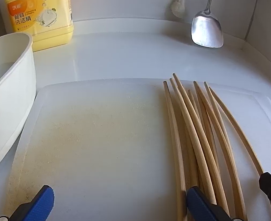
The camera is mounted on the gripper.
Prompt: Please give distance of the metal spatula seen at (206, 28) from the white cutting board seen at (99, 149). (Unit: inches)
Response: 14.8 inches

Prompt: Please give distance of the point at (156, 94) from the point at (144, 195). (Unit: inches)
Response: 4.7 inches

Prompt: Please give distance of the point at (137, 99) from the point at (53, 81). (Unit: inches)
Response: 5.1 inches

Prompt: Please give distance of the point at (92, 209) from the point at (146, 5). (Unit: inches)
Response: 17.3 inches

Prompt: What is the depth value of the white cutting board seen at (99, 149)? (Unit: inches)
Response: 5.3 inches

Prompt: What's the z-distance of the point at (144, 195) from the camera? (Unit: inches)
Response: 4.3 inches

Prompt: what depth is the metal spatula seen at (206, 28) at
(Unit: inches)
Response: 13.4 inches

